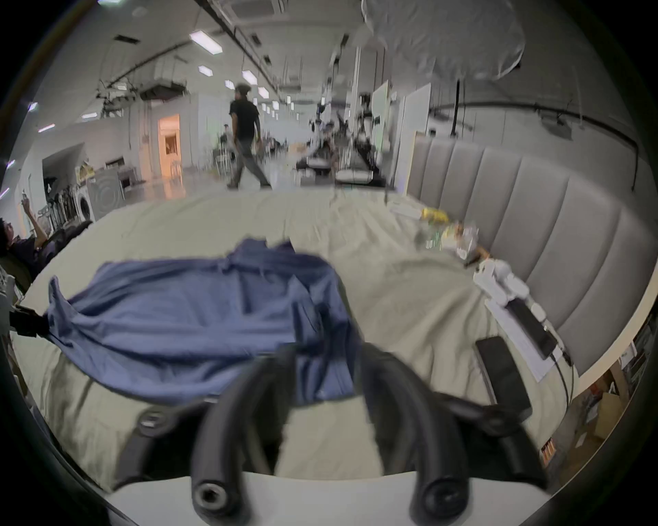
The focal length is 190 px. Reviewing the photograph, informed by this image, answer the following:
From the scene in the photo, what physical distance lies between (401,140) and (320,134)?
1560 mm

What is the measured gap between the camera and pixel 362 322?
0.279m

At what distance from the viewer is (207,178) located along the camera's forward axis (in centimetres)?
393.9

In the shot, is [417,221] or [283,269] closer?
[283,269]

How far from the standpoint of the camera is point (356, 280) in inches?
14.08

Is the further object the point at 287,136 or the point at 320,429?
the point at 287,136

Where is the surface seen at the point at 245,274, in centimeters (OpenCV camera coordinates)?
(-14.7, 2.0, 32.3)

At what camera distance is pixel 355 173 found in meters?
2.415

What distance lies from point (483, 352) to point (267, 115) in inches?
294.20

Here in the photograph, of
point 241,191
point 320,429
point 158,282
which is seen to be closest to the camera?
point 320,429

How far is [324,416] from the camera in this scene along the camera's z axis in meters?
0.165

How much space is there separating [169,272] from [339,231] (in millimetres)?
431

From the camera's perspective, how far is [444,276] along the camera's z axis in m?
0.384

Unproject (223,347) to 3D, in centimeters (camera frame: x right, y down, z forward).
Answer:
(-13.1, 10.4, 20.3)

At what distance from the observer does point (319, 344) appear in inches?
9.18

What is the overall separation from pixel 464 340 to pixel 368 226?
1.336 feet

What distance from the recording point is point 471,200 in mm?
526

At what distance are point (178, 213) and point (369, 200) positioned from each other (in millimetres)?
805

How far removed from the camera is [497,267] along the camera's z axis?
0.348 m

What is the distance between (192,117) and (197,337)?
7.602 metres

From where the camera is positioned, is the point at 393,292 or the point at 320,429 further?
the point at 393,292

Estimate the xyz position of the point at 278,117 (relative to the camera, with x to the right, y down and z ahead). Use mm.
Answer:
(-1701, -4914, 5211)

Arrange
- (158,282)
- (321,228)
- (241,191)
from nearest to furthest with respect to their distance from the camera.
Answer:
(158,282), (321,228), (241,191)
